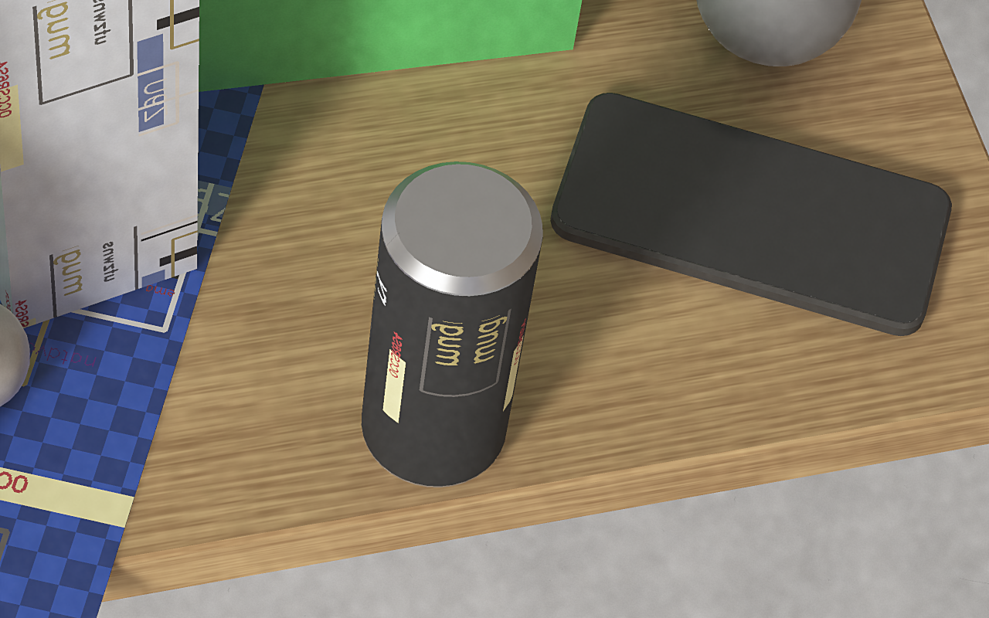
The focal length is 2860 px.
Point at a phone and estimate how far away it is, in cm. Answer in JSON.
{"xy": [752, 213], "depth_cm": 110.2}
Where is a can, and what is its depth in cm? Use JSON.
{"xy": [448, 321], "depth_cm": 93.7}
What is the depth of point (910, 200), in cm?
111.3
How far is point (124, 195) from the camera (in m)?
1.012
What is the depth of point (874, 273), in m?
1.092
